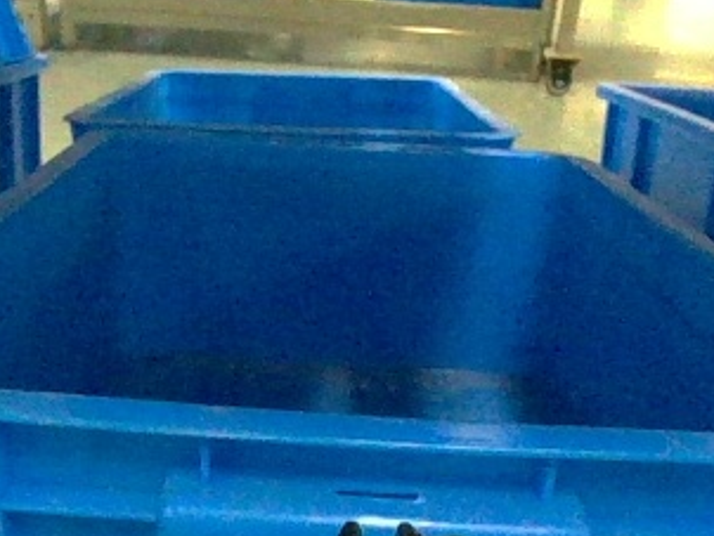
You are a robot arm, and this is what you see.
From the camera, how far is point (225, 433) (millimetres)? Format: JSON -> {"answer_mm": 216}
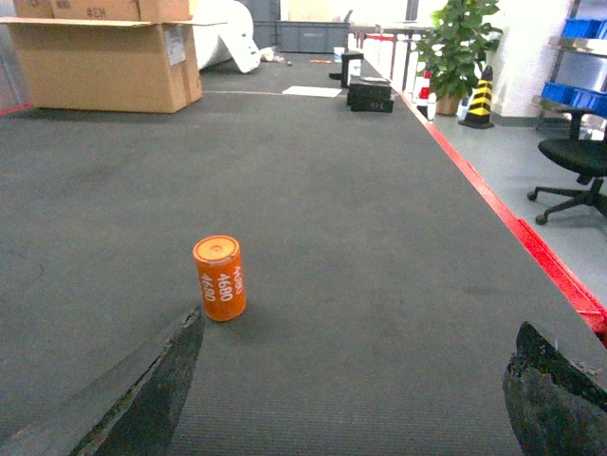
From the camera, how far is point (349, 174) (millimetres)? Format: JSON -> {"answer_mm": 785}
